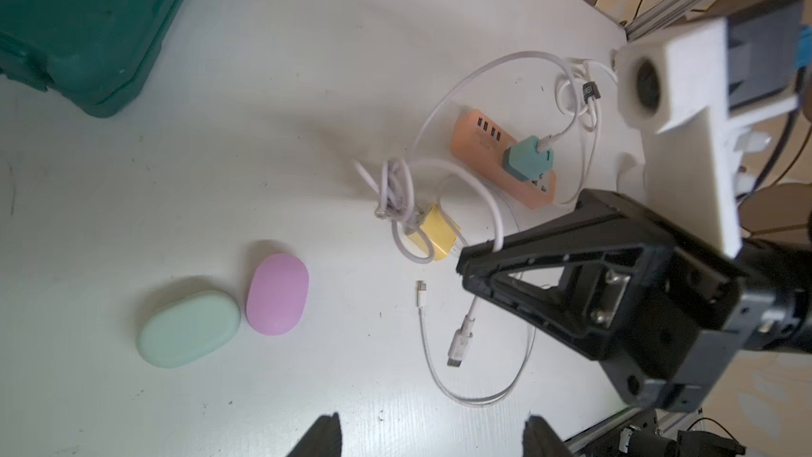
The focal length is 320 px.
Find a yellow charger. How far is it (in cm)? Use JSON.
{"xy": [439, 231], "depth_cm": 32.7}
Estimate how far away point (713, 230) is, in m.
0.15
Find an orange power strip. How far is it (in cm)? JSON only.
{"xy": [475, 137], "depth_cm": 36.9}
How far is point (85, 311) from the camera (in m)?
0.20
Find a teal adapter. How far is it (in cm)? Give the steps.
Pixel: (527, 159)
Opposite edges: (512, 145), (545, 174)
Apparent size = √((545 - 512)² + (174 - 145)²) = 44 px
True size ≈ 5.0 cm
Depth = focal length · true size / apparent size = 320 · 5.0 / 44 = 36.4 cm
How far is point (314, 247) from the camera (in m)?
0.28
